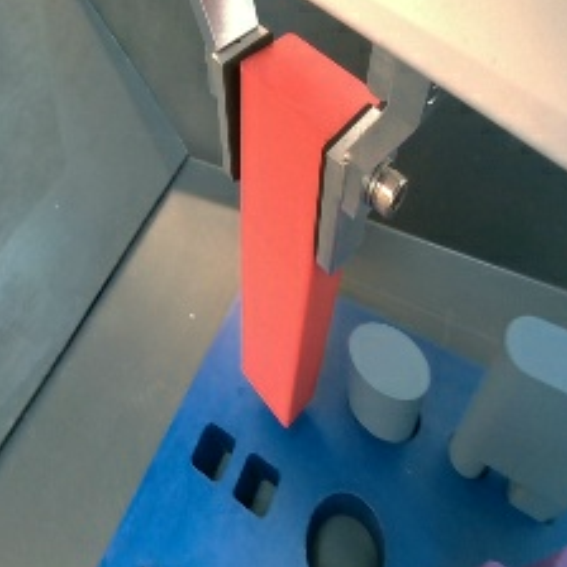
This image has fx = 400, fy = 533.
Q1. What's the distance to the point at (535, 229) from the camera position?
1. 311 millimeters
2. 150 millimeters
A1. 1.

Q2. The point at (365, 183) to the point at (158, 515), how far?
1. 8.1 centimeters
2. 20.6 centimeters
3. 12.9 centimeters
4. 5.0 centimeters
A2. 2.

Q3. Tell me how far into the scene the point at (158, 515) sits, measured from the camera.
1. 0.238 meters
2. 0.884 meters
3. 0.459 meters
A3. 1.

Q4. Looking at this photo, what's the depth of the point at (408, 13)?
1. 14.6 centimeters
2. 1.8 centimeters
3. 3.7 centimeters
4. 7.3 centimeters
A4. 4.

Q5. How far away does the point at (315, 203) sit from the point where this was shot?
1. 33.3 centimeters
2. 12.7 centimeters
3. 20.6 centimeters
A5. 2.

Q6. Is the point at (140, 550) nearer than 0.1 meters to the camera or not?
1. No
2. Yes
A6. 1.

